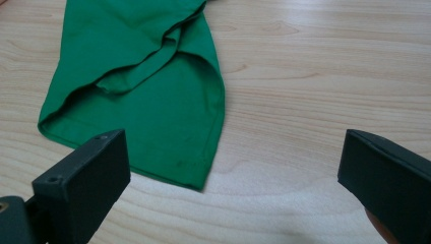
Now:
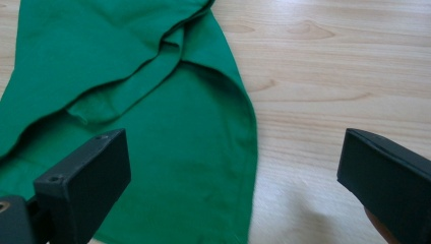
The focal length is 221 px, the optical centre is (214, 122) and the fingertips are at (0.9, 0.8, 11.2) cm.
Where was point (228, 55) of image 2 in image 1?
[211, 47]
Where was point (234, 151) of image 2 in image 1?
[208, 111]
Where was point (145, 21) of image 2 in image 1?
[153, 23]
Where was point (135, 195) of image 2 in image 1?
[138, 138]
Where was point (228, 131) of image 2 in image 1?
[206, 99]
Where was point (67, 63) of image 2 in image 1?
[96, 54]
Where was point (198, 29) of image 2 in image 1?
[192, 29]
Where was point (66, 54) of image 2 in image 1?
[95, 47]
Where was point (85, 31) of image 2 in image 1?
[109, 31]
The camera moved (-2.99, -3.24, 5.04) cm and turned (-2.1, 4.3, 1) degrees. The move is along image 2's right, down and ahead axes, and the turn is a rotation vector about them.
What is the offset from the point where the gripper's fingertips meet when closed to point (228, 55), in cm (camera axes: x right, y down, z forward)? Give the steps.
Match in image 1: (211, 47)
Lens distortion: small
Without the rotation = (211, 47) rotated by (2.1, -4.3, -1) degrees = (193, 38)
Shift in x = 193 - 228 = -35 px
Pixels from centre = 193 - 214 = -21 px
Depth = (focal length * move right - pixels from centre * move ahead) / shift = (221 * (-2.99) - (-21) * 5.04) / (-35) = (-660.79 - (-105.84)) / (-35) = -554.95 / (-35) = 15.9 cm
Right of the camera = (x - centre x) * depth / focal length = (228 - 214) * 15.9 / 221 = 1.0 cm
Down from the camera = (y - centre y) * depth / focal length = (55 - 122) * 15.9 / 221 = -4.8 cm
From the fingertips = (right, down, depth) - fingertips = (1.0, -4.8, 15.9) - (0.9, 0.8, 11.2) = (0.1, -5.6, 4.7) cm
Is that point where the fingertips would close? no
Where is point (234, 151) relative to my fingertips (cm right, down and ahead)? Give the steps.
Match in image 1: (208, 111)
Lens distortion: small
Without the rotation = (208, 111) rotated by (2.1, -4.3, -1) degrees = (191, 103)
Shift in y = 103 - 151 = -48 px
Pixels from centre = 103 - 122 = -19 px
Depth = (focal length * move down - pixels from centre * move ahead) / shift = (221 * (-3.24) - (-19) * 5.04) / (-48) = (-716.04 - (-95.76)) / (-48) = -620.28 / (-48) = 12.9 cm
Right of the camera = (x - centre x) * depth / focal length = (234 - 214) * 12.9 / 221 = 1.2 cm
Down from the camera = (y - centre y) * depth / focal length = (151 - 122) * 12.9 / 221 = 1.7 cm
From the fingertips = (right, down, depth) - fingertips = (1.2, 1.7, 12.9) - (0.9, 0.8, 11.2) = (0.3, 0.9, 1.7) cm
Is that point where the fingertips would close? maybe
